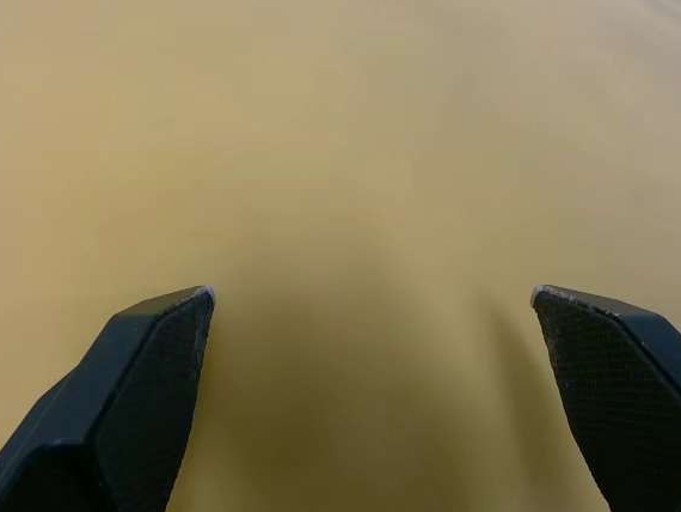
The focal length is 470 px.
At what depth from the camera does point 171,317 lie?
0.076 m

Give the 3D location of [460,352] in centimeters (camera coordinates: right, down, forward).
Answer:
(3.2, 2.6, 12.8)

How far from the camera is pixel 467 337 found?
0.129 m

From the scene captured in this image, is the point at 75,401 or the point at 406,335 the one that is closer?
the point at 75,401

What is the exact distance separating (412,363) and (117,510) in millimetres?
80

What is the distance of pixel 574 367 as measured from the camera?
0.088 metres

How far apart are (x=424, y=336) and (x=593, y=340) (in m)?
0.053

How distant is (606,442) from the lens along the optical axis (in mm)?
76

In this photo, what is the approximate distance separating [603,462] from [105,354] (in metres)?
0.080

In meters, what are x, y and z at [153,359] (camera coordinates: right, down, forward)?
(-0.028, 0.015, 0.069)

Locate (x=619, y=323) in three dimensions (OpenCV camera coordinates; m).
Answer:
(0.044, 0.011, 0.074)

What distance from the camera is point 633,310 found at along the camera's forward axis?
0.077m

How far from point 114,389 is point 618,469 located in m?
0.076

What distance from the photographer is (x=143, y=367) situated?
66 millimetres

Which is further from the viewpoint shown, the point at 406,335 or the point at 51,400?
the point at 406,335

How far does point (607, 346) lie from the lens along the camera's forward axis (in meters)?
0.076

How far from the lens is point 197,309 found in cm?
9.0

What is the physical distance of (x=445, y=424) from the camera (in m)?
0.114
